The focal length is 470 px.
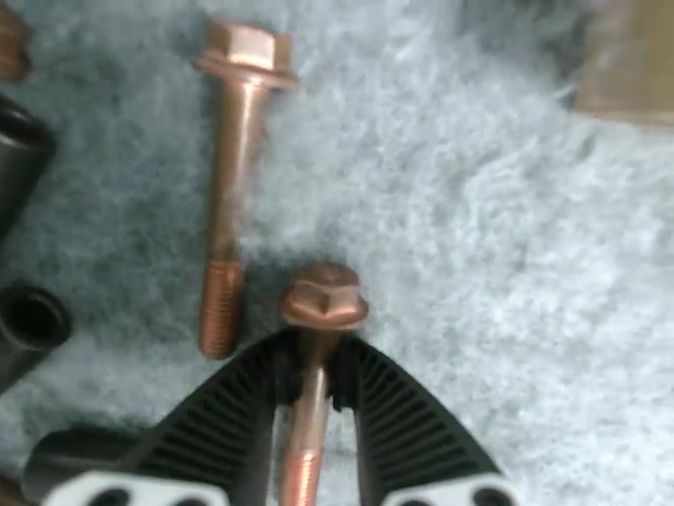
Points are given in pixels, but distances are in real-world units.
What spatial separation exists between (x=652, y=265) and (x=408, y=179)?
56mm

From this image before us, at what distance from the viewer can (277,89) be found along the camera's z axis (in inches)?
3.83

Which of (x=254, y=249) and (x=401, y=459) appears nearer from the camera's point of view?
(x=401, y=459)

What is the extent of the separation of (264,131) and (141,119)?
0.03m

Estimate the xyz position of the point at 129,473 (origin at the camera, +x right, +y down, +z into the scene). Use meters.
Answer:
(-0.033, 0.033, 0.071)

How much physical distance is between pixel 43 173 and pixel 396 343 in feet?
0.29

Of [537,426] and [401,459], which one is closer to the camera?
[401,459]

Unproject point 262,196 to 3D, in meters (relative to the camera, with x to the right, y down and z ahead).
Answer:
(-0.019, -0.012, 0.104)

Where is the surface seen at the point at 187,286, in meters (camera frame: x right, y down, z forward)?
(-0.039, 0.008, 0.113)

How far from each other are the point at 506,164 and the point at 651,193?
1.20 inches

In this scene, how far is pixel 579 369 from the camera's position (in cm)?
11.1

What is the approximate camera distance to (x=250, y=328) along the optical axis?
0.377 feet

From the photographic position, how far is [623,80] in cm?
7.6

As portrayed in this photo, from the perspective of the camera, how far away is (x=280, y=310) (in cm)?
10.2

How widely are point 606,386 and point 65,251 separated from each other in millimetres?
131

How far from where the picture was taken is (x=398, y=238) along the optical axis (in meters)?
0.10

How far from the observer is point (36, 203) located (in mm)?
110

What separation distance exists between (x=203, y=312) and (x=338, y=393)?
0.118ft

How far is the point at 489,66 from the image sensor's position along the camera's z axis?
9.3cm

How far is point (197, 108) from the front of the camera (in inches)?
3.95
